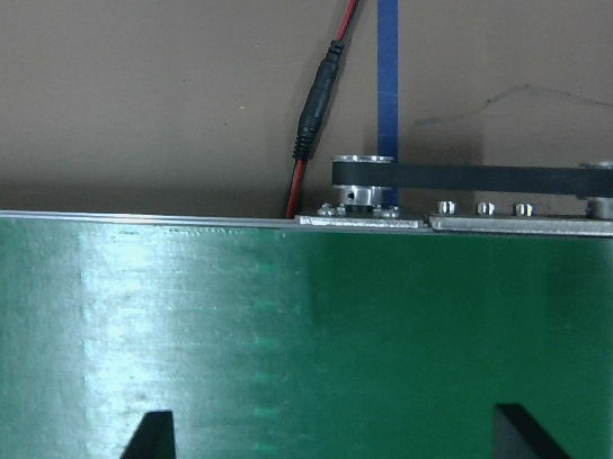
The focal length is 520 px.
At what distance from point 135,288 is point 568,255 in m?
0.167

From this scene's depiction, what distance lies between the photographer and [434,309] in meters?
0.200

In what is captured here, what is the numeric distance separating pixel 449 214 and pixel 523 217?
0.026 metres

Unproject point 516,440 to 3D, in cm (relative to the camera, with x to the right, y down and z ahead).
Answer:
(5.2, 5.3, 13.1)

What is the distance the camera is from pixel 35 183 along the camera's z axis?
280 mm

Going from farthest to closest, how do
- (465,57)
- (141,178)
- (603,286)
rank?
(141,178) → (465,57) → (603,286)

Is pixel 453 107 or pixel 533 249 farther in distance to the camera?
pixel 453 107

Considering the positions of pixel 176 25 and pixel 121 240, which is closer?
pixel 121 240

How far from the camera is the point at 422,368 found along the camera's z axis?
203 millimetres

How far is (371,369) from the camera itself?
20.5 cm

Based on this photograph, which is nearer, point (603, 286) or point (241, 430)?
point (603, 286)

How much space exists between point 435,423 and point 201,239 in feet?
0.384

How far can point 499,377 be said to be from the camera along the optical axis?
7.89 inches

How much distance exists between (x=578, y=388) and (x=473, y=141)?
120 mm

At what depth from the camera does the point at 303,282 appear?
20.4cm

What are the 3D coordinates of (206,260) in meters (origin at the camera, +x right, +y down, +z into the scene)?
(-0.040, 0.012, 0.207)

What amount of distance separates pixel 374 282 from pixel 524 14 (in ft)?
0.501

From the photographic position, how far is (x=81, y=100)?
10.72 inches

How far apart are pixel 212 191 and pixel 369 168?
9.3 cm

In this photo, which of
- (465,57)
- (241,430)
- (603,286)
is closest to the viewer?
(603,286)

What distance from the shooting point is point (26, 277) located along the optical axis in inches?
8.48

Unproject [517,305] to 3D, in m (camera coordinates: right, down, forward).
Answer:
(0.079, 0.028, 0.196)

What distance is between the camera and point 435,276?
198 millimetres
